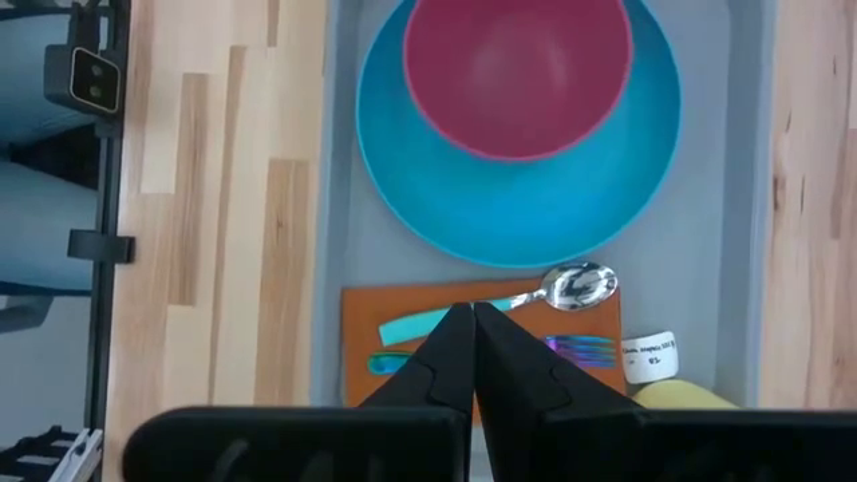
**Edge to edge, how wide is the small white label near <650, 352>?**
0.044 metres

